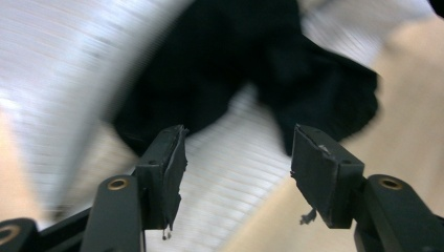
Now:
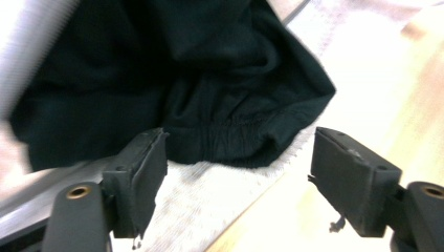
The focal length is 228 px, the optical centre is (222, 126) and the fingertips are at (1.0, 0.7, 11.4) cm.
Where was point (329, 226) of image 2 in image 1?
[300, 218]
